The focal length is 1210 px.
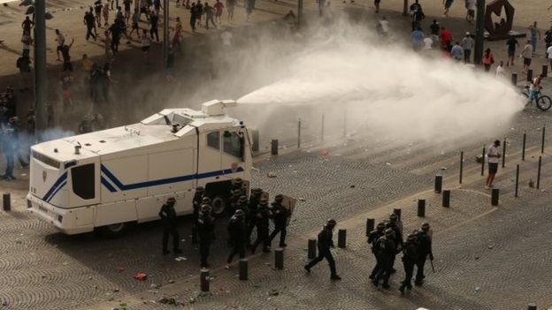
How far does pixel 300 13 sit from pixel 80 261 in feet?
86.2

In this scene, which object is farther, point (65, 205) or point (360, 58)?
point (360, 58)

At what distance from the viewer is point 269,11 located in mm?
56781

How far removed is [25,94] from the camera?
43.2 m

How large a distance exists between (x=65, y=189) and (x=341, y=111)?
1623 centimetres

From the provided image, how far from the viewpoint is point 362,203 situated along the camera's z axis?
3366 centimetres

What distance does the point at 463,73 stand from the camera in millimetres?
46219

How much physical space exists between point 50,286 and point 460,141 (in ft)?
58.2

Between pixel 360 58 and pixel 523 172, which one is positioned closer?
pixel 523 172

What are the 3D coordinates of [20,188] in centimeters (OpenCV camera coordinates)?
(-732, 96, 3481)

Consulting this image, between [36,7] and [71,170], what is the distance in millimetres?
7969

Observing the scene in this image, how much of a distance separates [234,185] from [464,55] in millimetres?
23373

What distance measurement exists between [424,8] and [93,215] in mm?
34664

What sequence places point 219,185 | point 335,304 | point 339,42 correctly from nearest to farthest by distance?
point 335,304
point 219,185
point 339,42

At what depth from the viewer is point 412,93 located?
4378 centimetres

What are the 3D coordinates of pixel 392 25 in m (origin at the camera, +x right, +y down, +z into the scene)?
(5.41, -6.04, 56.41)

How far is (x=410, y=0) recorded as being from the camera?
6184 cm

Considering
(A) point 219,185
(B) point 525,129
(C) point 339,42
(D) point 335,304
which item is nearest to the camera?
(D) point 335,304

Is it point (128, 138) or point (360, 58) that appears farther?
point (360, 58)

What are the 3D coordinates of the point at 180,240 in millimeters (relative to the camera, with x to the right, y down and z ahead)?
(-2406, 2151, 30422)

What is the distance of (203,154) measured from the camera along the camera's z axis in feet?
102

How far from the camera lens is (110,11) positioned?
54.8 m

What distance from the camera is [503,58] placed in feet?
173
